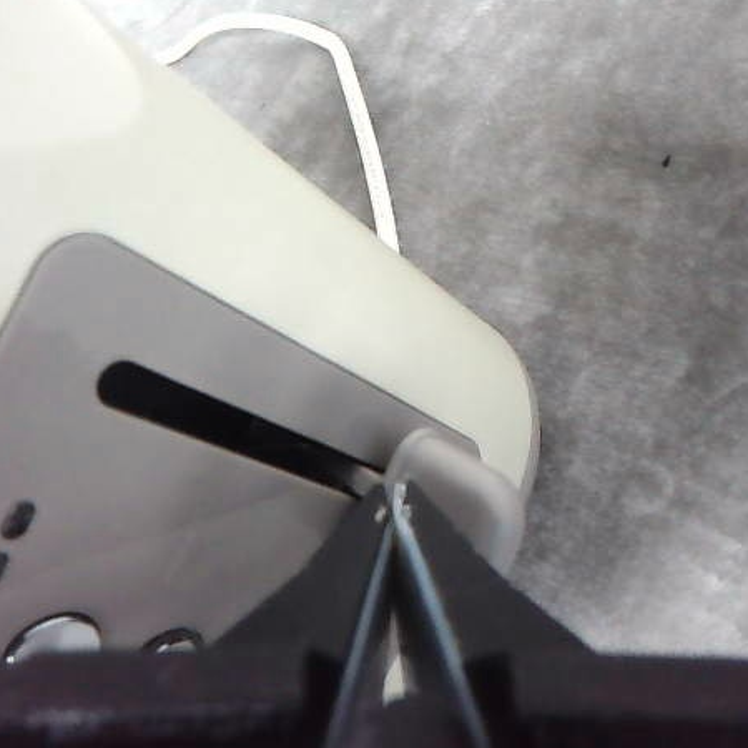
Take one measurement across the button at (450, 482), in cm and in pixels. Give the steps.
True span ≈ 2.8 cm
Edges: (401, 444), (520, 537)
Span in the image = √((520 - 401)² + (537 - 444)²) = 151 px
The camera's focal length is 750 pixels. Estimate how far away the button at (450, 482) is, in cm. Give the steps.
Distance = focal length · true span / span in the image = 750 · 2.8 / 151 = 13.9 cm
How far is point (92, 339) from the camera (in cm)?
9.5
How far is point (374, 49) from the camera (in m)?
0.32
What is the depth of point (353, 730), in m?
0.09
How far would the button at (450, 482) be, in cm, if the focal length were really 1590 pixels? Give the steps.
Distance = focal length · true span / span in the image = 1590 · 2.8 / 151 = 29.5 cm
